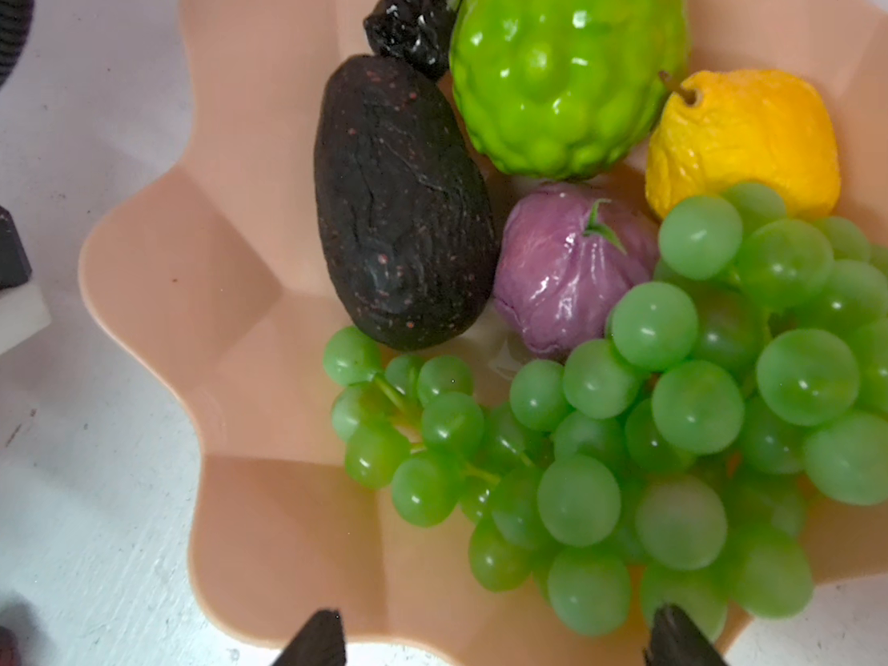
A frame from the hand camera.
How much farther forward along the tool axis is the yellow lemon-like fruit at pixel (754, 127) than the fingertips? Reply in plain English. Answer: It's 7.9 centimetres.
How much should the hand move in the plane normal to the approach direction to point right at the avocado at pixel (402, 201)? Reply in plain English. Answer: Go 2.5 centimetres left and 4.9 centimetres up.
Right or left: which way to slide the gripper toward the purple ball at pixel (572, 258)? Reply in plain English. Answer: Should be right.
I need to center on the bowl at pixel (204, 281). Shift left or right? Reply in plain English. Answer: Hmm, left.
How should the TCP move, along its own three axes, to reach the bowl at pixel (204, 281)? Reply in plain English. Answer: Shift 9.1 centimetres left, 2.3 centimetres up and 9.9 centimetres forward.
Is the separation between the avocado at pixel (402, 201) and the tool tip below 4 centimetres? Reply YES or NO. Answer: NO
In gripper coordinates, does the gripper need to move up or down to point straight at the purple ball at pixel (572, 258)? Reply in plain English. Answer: The gripper should go up.
